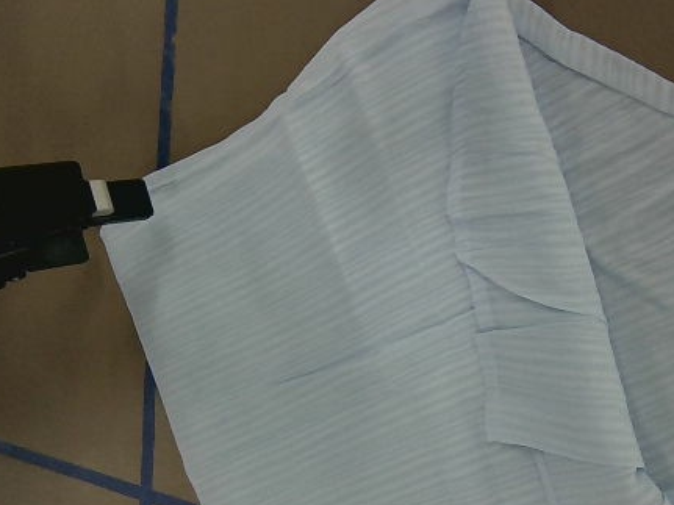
Quick one: pixel (662, 308) or pixel (163, 435), which is farther out from the camera?
Answer:
pixel (163, 435)
Can you see whether pixel (272, 455) or pixel (588, 405) is farther from the camera?
Answer:
pixel (272, 455)
Quick one: depth of pixel (469, 397) (metres)?
Answer:
0.37
Please tell me the depth of pixel (537, 436) as seen from the camera. Report lengths in metres.
Answer:
0.34
What distance is pixel (549, 83) from the camera at (metres)?
Answer:
0.34
